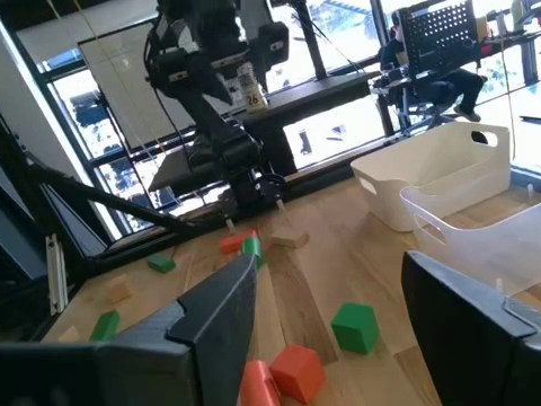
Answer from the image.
The camera sees the green cube at column 355, row 328 at a depth of 31.5 centimeters.
The width of the green cube at column 355, row 328 is 4.1 centimeters.
The distance from the camera to the white bin at column 438, row 161 is 61.3 centimeters.
The real-world distance between the green cube at column 355, row 328 and the red block at column 298, row 370 is approximately 6.0 centimeters.
